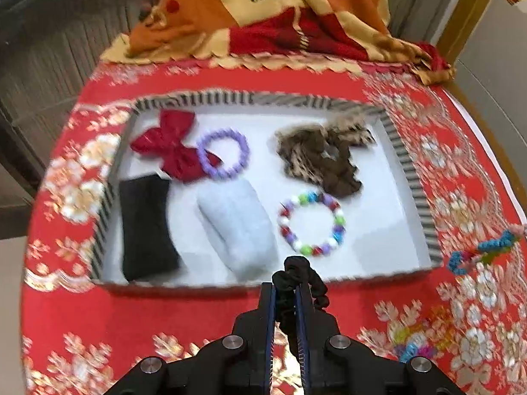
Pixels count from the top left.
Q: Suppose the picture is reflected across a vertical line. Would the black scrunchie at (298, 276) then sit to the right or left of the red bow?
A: left
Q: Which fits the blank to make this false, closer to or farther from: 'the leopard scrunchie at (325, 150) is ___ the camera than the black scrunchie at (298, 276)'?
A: closer to
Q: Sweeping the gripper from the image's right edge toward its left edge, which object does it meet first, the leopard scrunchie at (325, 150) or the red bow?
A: the leopard scrunchie
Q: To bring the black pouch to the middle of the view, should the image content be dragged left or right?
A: right
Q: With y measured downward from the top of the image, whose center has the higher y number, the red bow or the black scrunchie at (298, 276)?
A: the black scrunchie
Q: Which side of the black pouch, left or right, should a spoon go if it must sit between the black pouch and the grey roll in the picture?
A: right
